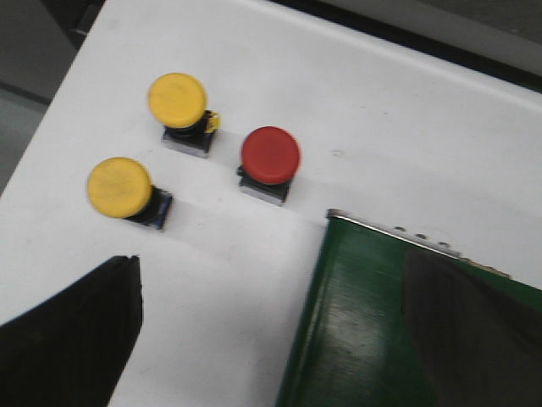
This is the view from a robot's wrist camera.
Can you confirm whether the round yellow plastic push button at (178, 99) is narrower than 20mm? Return JSON.

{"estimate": false}

Judging by the photo, is the round yellow plastic push button at (178, 99) more to the left or more to the right than the red button at (269, 152)? Return JSON.

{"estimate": "left"}

Based on the image, is the red button at (269, 152) more than 70mm across? Return JSON.

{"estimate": false}

